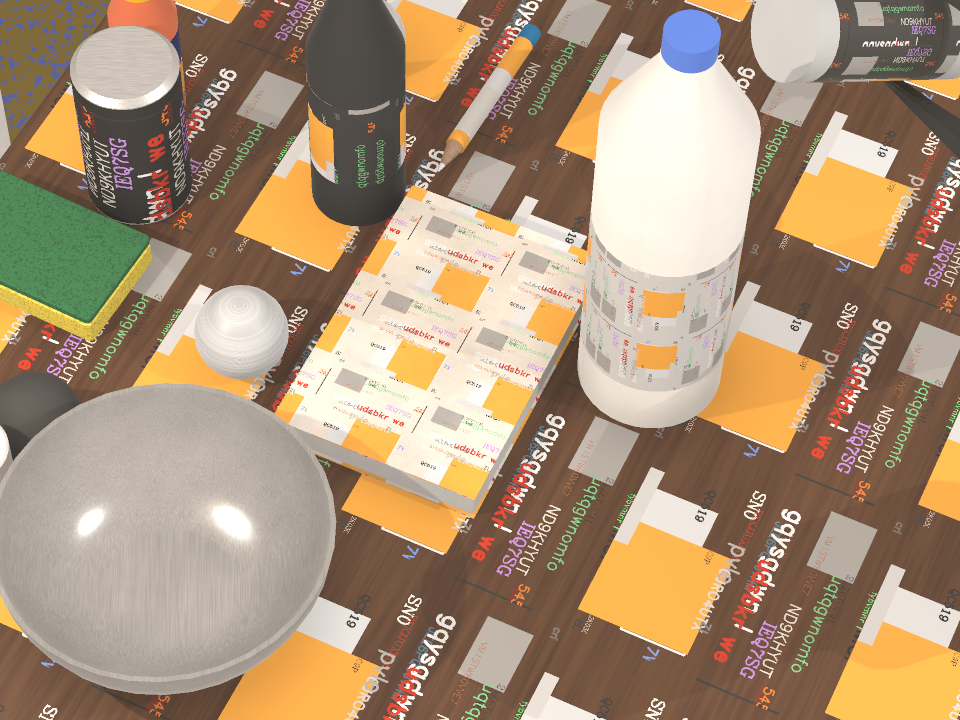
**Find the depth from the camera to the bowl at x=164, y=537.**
1.60 meters.

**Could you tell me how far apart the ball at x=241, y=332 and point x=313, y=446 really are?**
0.08 meters.

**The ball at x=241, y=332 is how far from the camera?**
1.63 meters.

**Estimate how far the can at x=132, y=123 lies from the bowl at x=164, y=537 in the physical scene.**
0.25 meters.

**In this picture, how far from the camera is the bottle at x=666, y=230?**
1.50 meters.

